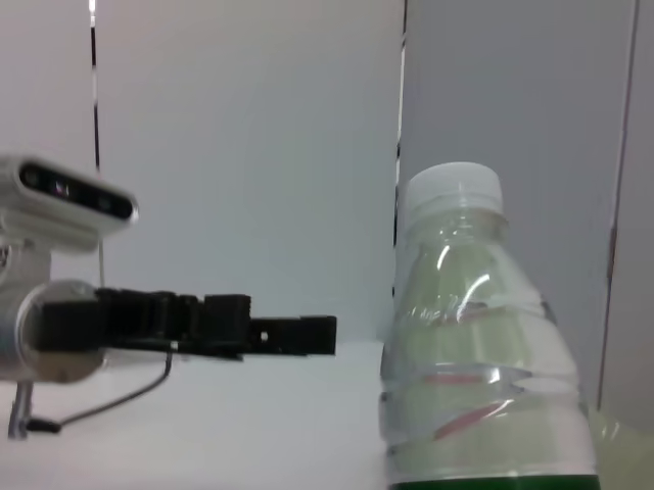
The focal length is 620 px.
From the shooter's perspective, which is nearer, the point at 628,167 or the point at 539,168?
the point at 628,167

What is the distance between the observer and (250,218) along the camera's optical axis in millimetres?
824

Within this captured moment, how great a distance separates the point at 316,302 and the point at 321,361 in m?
0.090

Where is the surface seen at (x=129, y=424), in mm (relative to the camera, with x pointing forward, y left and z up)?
(625, 205, -178)

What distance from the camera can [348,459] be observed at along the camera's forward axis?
0.562 meters

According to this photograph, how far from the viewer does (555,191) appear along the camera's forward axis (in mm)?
593

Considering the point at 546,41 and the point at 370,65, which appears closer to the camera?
the point at 546,41

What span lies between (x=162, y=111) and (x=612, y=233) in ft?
1.721

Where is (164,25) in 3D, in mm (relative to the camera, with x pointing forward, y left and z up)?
(742, 202, 264)

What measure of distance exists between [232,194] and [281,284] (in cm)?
14.2

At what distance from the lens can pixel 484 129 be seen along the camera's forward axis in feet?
2.272

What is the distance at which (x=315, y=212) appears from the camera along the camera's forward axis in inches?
33.62

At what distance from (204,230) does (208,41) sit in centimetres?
23.5

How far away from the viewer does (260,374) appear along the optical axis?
2.537 feet

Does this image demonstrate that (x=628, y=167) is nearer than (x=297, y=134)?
Yes

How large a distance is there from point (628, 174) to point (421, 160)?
0.339 metres

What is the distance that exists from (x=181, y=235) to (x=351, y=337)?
0.947 feet

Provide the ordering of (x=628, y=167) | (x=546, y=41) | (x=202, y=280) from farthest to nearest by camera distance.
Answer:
(x=202, y=280) > (x=546, y=41) > (x=628, y=167)

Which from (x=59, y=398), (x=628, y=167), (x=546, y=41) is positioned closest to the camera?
(x=628, y=167)

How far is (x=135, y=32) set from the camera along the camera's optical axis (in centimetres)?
73.3

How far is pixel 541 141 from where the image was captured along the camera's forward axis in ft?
1.997

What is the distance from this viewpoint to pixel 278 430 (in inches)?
24.37

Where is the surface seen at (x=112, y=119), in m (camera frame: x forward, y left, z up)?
(0.743, 0.263, 0.151)
